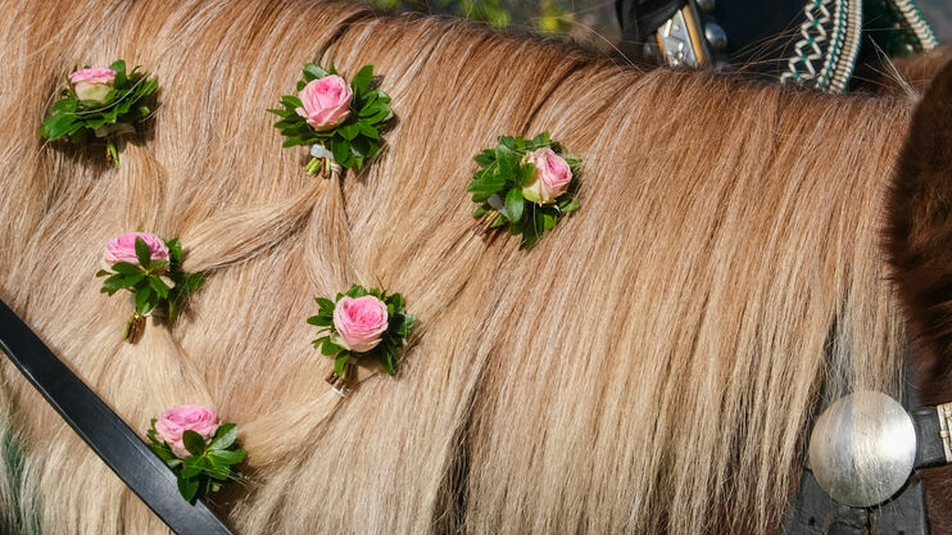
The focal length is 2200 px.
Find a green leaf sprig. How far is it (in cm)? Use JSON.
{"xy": [344, 126], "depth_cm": 126.1}
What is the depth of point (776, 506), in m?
1.214
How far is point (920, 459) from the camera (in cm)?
116.9
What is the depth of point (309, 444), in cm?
123.5
